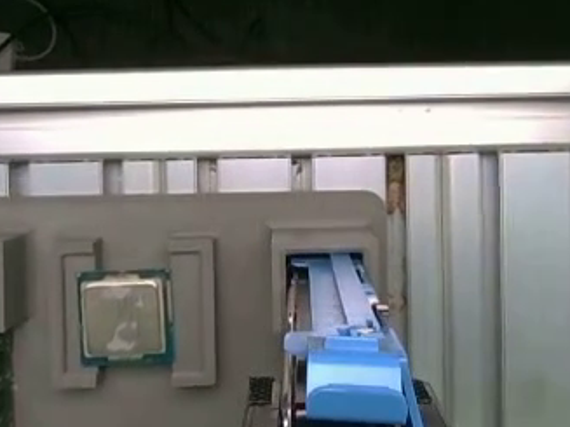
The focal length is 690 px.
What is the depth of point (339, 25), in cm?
113.3
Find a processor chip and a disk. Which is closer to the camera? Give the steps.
Processor chip: pixel (126, 318), depth ~ 27.1 cm
Disk: pixel (349, 384), depth ~ 12.8 cm
Depths: 12.8 < 27.1
Answer: disk
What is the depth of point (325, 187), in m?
0.293
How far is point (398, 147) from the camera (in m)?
0.295
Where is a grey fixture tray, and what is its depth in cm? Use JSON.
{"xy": [220, 236], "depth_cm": 28.2}
